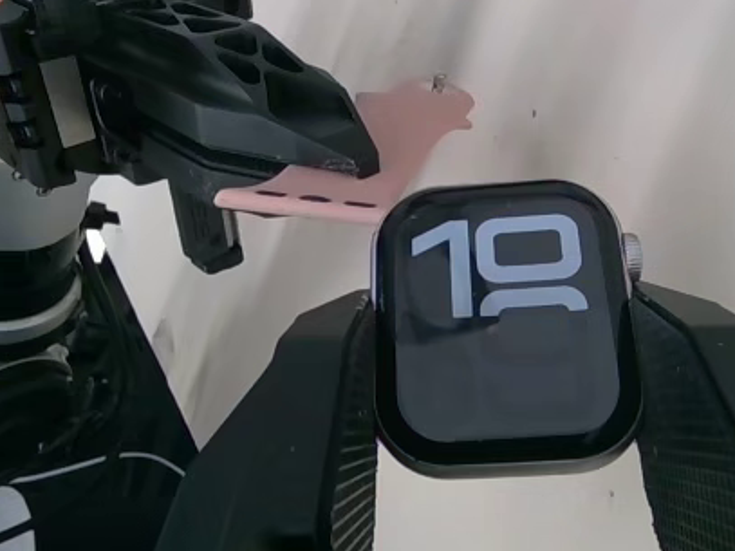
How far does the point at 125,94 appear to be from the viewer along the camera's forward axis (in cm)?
14.9

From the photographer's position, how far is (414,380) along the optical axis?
92 mm

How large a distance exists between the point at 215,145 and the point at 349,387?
0.075 m

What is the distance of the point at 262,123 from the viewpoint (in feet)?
0.414

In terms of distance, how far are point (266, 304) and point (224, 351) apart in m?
0.046

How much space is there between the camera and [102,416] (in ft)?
1.229

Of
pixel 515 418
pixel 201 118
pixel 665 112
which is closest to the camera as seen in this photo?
pixel 515 418

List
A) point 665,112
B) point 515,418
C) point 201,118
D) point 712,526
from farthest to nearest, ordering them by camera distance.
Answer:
1. point 665,112
2. point 201,118
3. point 515,418
4. point 712,526

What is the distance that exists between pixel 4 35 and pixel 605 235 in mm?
121

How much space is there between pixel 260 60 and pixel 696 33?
0.121 m

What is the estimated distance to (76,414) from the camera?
1.173ft

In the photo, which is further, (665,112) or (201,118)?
(665,112)

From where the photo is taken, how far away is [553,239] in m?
0.096

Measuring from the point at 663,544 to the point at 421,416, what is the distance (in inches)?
1.27

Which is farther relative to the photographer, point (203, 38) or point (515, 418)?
point (203, 38)

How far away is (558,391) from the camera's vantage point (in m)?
0.089

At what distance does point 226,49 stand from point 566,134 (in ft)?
0.390

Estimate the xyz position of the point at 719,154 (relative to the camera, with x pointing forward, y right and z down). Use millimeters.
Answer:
(171, 88, -30)

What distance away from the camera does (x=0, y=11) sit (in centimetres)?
14.9

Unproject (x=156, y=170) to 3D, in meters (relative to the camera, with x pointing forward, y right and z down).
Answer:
(0.159, -0.046, -0.023)

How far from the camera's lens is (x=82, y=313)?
339 millimetres

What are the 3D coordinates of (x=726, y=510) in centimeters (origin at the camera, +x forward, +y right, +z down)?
(6.4, 3.3, 2.1)

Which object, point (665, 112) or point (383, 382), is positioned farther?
point (665, 112)
